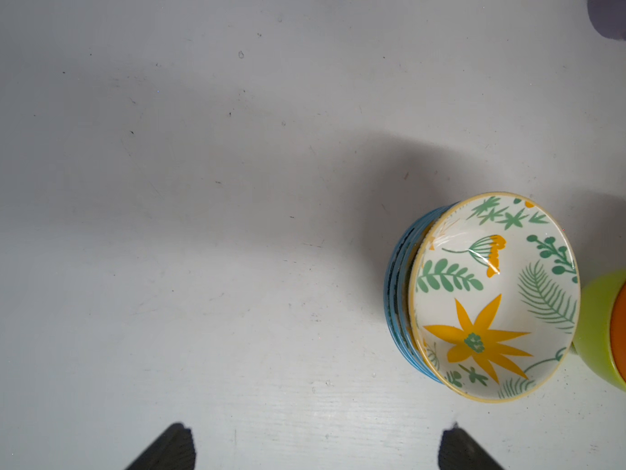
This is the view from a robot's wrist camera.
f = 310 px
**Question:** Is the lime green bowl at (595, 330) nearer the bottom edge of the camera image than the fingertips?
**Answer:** Nope

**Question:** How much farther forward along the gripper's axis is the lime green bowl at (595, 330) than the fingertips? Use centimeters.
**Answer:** 15.0 centimeters

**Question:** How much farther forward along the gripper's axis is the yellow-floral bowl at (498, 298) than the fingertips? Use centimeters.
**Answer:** 13.6 centimeters

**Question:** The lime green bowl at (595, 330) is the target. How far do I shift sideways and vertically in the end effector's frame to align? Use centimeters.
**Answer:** Right 23.9 centimeters; down 7.7 centimeters

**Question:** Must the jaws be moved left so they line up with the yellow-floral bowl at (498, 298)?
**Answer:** Nope

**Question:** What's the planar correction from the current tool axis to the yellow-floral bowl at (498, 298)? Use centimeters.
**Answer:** Right 13.7 centimeters; down 3.8 centimeters

